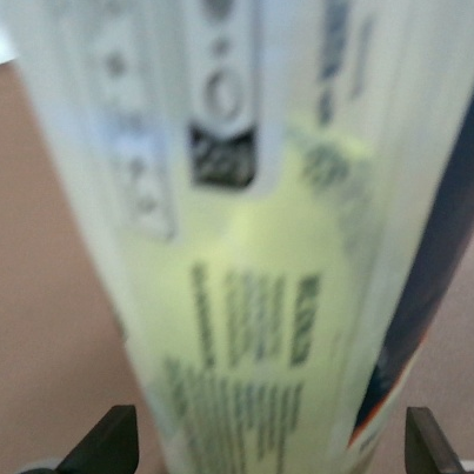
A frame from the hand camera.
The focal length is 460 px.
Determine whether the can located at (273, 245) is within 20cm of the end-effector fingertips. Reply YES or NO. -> YES
